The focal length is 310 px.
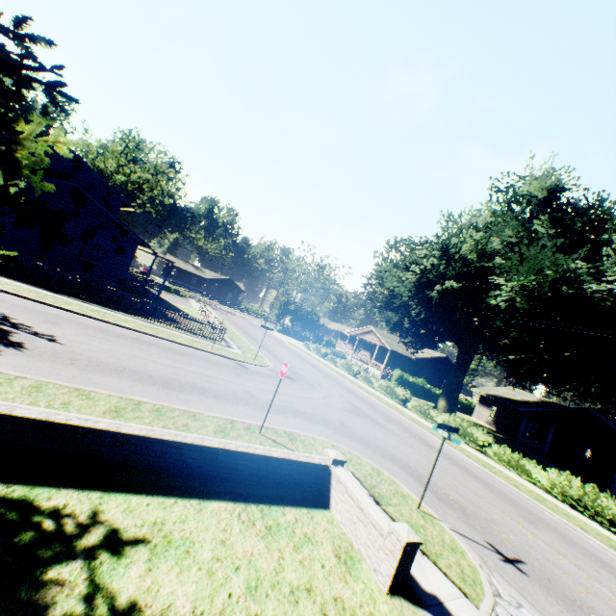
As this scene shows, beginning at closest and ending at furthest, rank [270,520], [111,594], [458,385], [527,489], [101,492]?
[111,594] → [101,492] → [270,520] → [527,489] → [458,385]

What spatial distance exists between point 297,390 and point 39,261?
19350mm

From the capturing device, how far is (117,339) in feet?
44.3

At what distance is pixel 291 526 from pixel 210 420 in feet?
13.2

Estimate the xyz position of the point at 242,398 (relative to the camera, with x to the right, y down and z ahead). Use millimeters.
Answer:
(-2616, 3608, 12219)

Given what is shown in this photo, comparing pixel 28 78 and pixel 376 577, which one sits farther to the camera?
pixel 376 577

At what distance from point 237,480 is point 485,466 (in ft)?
52.1

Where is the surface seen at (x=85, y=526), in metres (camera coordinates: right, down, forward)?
(-3.12, 3.06, 4.31)

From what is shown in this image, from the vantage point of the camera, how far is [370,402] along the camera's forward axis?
22.5 metres

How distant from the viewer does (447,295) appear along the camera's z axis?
934 inches

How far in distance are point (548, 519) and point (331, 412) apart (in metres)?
9.68

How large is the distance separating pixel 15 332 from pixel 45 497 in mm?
7968

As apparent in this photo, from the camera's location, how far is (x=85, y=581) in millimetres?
3635

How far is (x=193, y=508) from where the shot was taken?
5.45 meters

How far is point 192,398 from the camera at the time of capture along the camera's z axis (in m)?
10.3

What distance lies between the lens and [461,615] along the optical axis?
5324 mm

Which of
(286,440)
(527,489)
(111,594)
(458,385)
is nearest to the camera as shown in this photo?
(111,594)

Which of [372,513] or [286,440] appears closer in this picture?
[372,513]

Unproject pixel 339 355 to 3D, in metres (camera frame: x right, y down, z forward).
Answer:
(4.78, 7.28, 47.03)

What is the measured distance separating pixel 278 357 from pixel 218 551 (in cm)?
2176

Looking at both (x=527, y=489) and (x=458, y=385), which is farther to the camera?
(x=458, y=385)

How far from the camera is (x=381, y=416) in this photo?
19406mm

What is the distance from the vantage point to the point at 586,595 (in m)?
7.80
